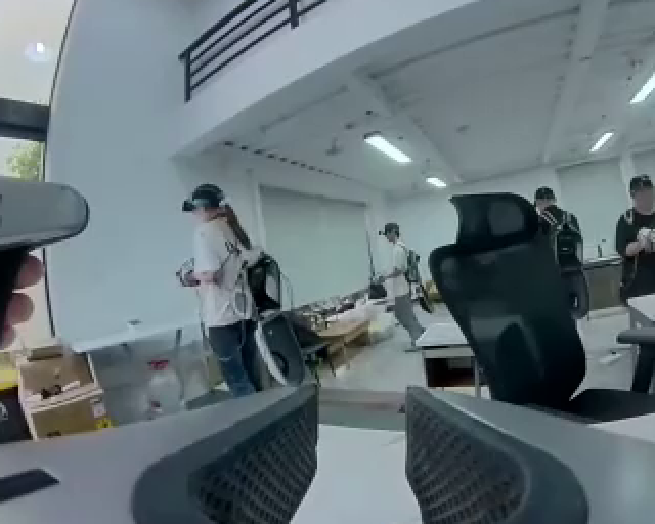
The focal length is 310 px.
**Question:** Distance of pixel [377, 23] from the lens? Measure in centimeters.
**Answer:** Somewhere near 156.4 centimeters.

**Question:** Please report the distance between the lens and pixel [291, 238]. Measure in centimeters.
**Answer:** Maybe 431.8 centimeters.

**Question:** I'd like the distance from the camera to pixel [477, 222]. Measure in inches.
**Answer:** About 31.3 inches.

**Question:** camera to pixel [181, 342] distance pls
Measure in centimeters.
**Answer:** It's 251.2 centimeters away.

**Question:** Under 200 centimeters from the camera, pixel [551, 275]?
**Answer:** Yep.

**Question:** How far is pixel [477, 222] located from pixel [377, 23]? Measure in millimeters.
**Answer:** Straight line: 1563 millimeters.

